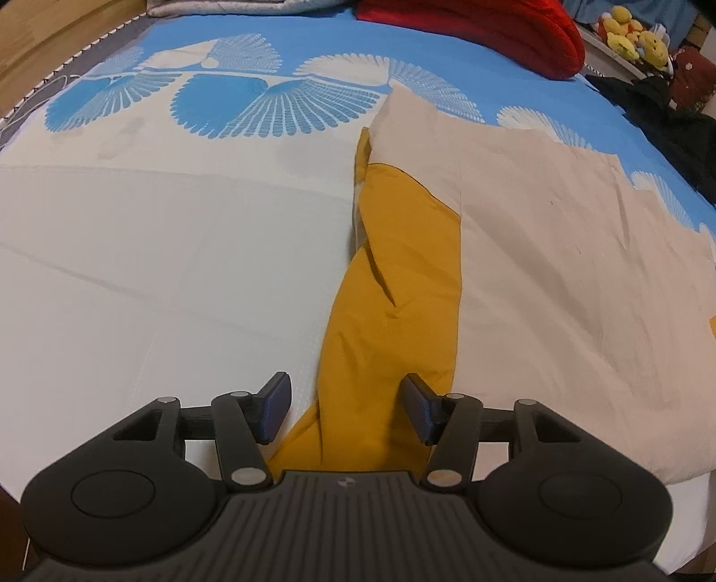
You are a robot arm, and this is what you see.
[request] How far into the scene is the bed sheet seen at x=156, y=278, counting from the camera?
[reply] 22.6cm from the camera.
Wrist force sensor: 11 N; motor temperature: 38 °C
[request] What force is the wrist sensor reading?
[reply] 11 N
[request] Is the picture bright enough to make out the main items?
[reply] Yes, the scene is well lit and the main items are easy to make out.
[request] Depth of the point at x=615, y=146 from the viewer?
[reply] 48.0cm or so.
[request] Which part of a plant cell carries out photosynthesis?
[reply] The chloroplast
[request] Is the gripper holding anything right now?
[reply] No, it doesn't appear to be holding anything
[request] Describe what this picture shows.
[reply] A beige and mustard-yellow piece of clothing or cloth lies on a bed with a blue and white patterned sheet, with a black two-fingered gripper in the foreground.
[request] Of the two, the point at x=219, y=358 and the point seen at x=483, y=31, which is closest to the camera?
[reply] It looks like the point at x=219, y=358 is nearer.
